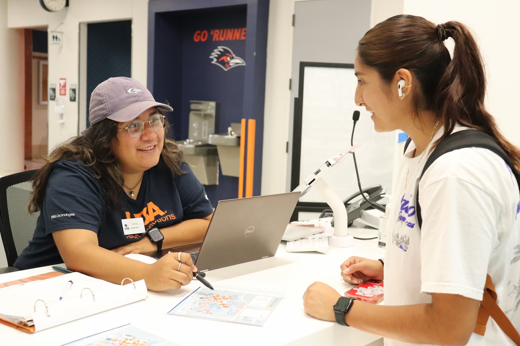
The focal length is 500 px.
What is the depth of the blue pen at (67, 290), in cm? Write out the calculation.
Edge pixels: (72, 280), (59, 300)
Actual size across the view ≈ 6.5 cm
Size in pixels = √((72 - 59)² + (300 - 280)²) = 24 px
Distance from the camera = focal length · actual size / size in pixels = 500 · 6.5 / 24 = 135.4 cm
